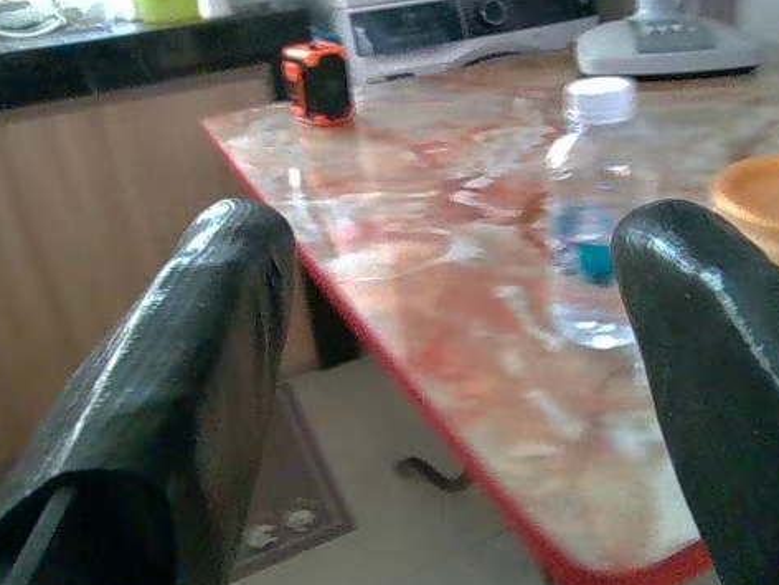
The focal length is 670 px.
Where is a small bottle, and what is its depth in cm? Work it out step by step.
Location: (599, 177)
Edge pixels: (599, 78), (605, 347)
Apparent span = √((605 − 599)² + (347 − 78)²) = 269 px
Physical span ≈ 14.0 cm
Depth = focal length × physical span / apparent span = 670 × 14.0 / 269 = 34.9 cm
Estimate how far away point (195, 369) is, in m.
0.064
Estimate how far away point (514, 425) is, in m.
0.311
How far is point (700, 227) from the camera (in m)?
0.090
